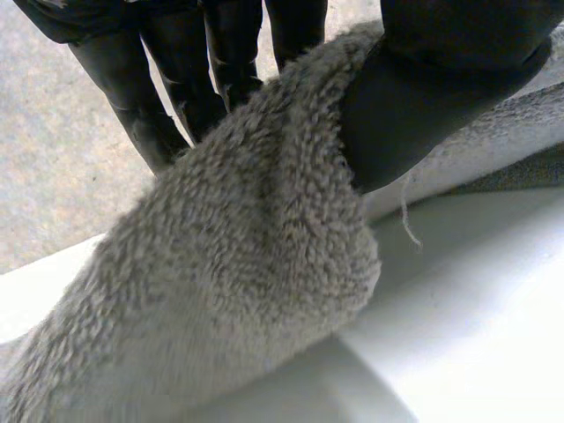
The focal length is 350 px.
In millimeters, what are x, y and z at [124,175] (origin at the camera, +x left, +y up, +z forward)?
(298, 73, 649)

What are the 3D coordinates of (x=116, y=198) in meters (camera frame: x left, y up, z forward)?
(0.315, 0.030, 0.653)

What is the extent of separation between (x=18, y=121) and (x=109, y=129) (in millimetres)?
136

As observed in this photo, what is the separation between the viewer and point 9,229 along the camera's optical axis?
1.966ft

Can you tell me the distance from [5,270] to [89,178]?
21.8cm

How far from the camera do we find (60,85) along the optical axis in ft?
1.902

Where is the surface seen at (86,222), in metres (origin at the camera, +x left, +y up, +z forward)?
(0.366, -0.015, 0.643)

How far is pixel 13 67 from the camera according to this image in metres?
0.551

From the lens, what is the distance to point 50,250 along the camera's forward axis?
0.628 m

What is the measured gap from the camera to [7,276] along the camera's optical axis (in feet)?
1.948

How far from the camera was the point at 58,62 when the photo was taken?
57.1cm

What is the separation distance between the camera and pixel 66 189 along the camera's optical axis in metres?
0.618

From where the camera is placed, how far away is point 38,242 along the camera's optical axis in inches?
24.42

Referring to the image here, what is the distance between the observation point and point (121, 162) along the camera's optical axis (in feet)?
2.106
